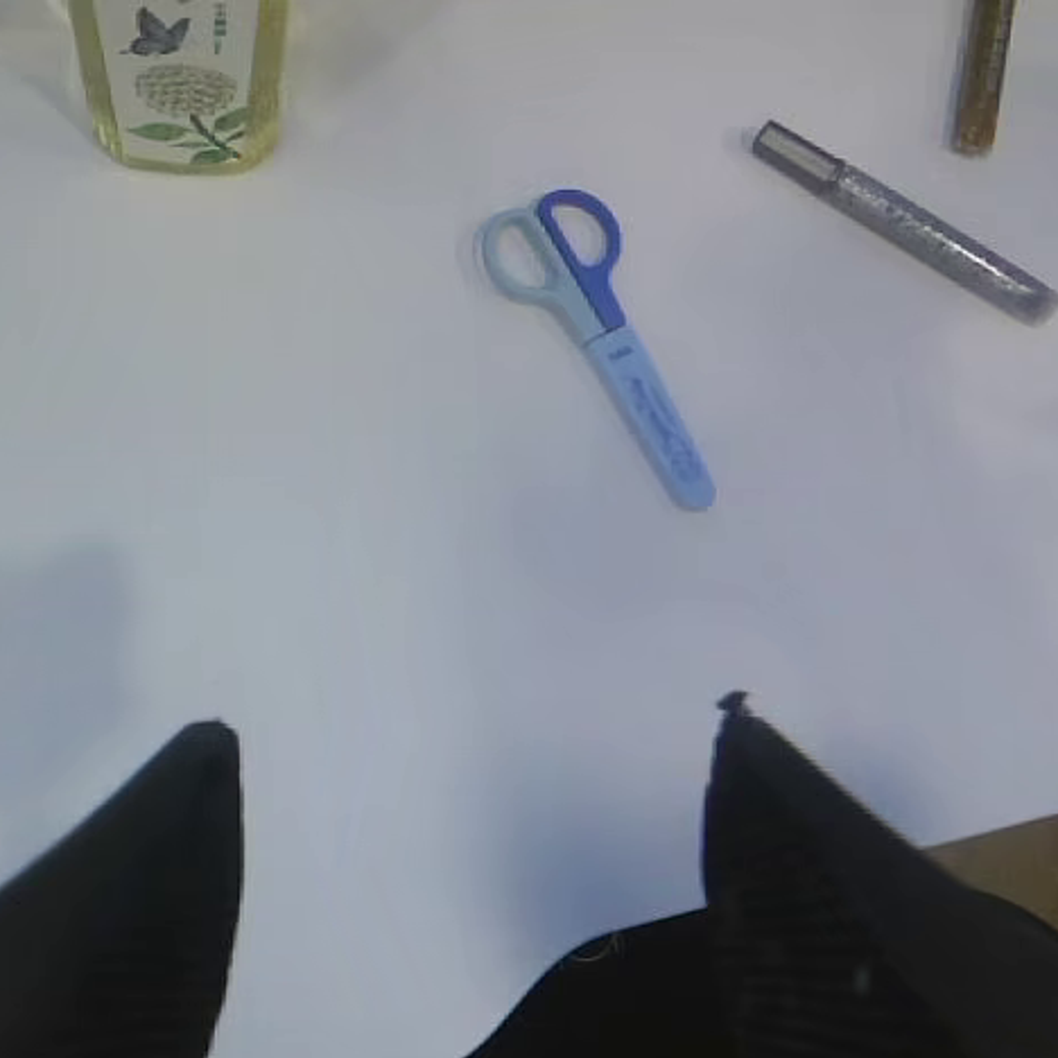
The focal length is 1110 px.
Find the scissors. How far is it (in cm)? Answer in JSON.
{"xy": [577, 292], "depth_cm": 38.3}
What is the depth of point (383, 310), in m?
0.37
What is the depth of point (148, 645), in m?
0.33
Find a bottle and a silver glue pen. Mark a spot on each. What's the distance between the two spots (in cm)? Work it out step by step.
Bottle: at (179, 73), depth ≈ 31.4 cm
Silver glue pen: at (819, 170), depth ≈ 41.2 cm
Offset across the image ≈ 21.1 cm
Depth offset = 41.2 - 31.4 = 9.8 cm
Total distance = √(offset across the image² + depth offset²) = √(21.1² + 9.8²) = 23.3 cm
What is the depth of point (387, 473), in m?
0.36
